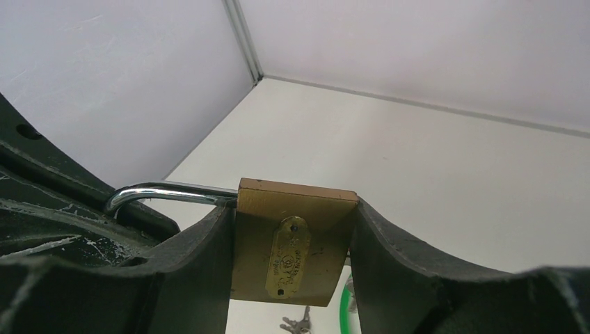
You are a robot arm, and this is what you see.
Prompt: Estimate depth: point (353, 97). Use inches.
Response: 30.4 inches

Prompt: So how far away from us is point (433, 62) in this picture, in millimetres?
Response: 636 millimetres

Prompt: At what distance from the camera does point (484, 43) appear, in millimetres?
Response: 557 millimetres

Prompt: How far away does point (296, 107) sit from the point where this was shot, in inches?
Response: 31.3 inches

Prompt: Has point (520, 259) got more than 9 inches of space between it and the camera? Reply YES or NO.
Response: YES

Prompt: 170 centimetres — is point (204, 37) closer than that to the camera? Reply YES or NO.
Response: YES

